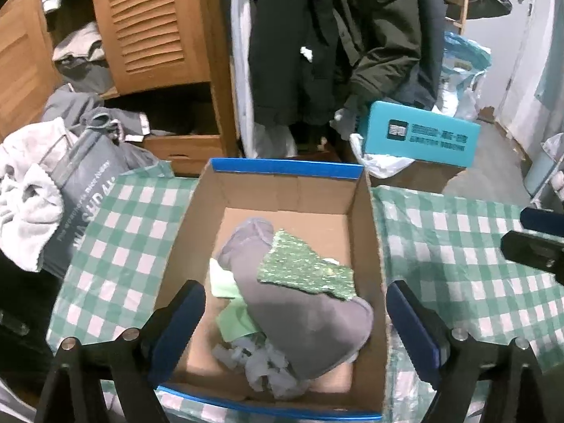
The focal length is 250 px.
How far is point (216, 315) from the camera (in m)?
0.310
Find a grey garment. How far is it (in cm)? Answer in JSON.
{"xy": [308, 317], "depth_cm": 24.0}
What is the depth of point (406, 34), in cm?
40.5
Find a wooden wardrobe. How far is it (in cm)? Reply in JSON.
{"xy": [154, 21], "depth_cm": 45.7}
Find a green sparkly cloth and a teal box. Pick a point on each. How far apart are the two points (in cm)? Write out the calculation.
Green sparkly cloth: pixel (304, 271), depth ≈ 26.4 cm
Teal box: pixel (418, 135), depth ≈ 55.0 cm
Difference in the image plane ≈ 39.8 cm
Depth difference = 55.0 - 26.4 = 28.6 cm
Total distance = √(difference in the image plane² + depth difference²) = √(39.8² + 28.6²) = 49.0 cm
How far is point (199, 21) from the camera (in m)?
0.473
